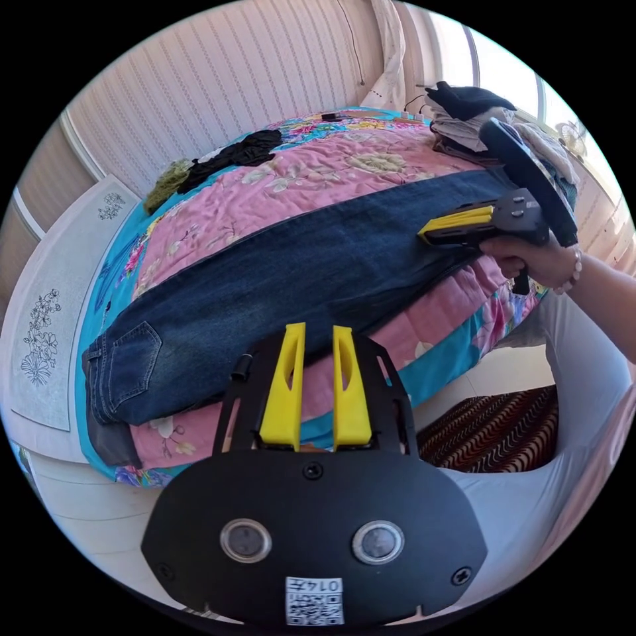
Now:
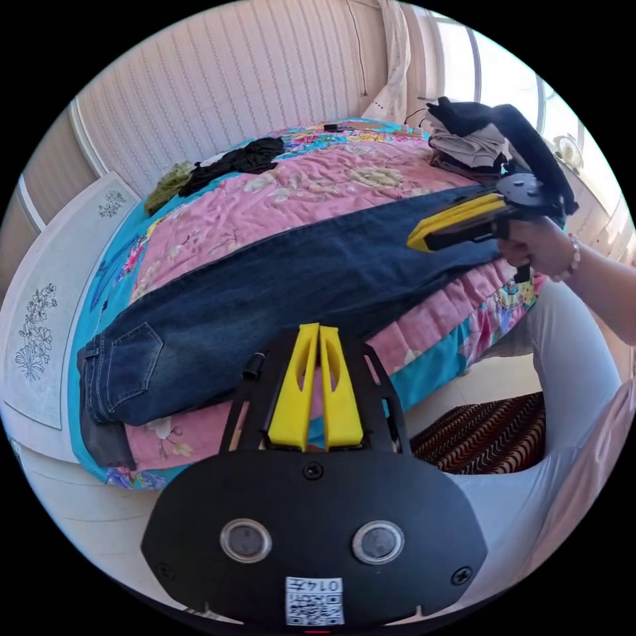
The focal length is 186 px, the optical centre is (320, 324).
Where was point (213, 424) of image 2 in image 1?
[214, 423]
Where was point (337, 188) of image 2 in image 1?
[337, 175]
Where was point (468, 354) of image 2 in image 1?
[482, 345]
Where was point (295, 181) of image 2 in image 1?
[293, 171]
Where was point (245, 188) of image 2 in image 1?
[243, 180]
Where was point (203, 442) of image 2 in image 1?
[205, 441]
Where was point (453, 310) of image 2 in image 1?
[465, 299]
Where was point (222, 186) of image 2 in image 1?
[220, 180]
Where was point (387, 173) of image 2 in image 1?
[389, 158]
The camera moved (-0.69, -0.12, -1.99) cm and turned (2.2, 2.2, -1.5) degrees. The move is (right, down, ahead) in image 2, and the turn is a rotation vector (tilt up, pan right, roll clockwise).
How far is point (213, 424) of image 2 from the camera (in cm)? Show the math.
Match in image 1: (214, 423)
Lens distortion: too large to triangulate
Depth ≈ 24.6 cm
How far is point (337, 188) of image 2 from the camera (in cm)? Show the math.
Match in image 1: (337, 175)
Lens distortion: too large to triangulate
Depth ≈ 48.7 cm
